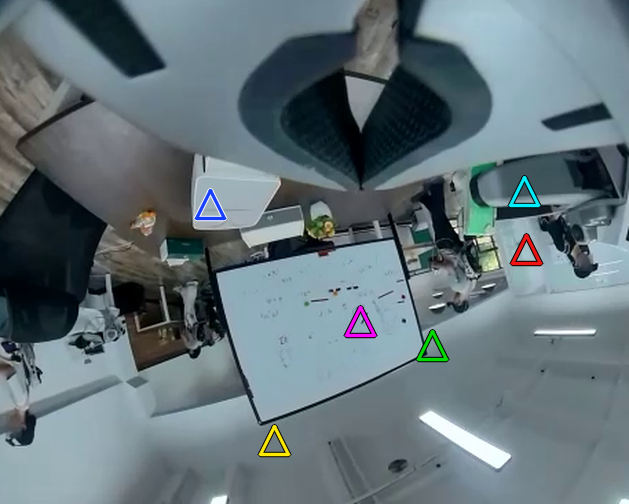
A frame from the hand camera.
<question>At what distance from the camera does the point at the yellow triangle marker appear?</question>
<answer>232 centimetres</answer>
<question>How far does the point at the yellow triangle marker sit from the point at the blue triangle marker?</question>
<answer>334 centimetres</answer>
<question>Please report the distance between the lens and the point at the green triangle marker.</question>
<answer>299 centimetres</answer>
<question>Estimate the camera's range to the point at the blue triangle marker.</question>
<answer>54 centimetres</answer>
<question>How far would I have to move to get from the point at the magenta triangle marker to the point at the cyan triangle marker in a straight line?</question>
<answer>118 centimetres</answer>
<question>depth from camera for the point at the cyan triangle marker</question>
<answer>9 centimetres</answer>
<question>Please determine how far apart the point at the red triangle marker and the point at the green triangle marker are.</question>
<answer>331 centimetres</answer>
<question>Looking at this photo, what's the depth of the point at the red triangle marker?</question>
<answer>330 centimetres</answer>
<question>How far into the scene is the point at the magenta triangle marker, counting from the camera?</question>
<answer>117 centimetres</answer>
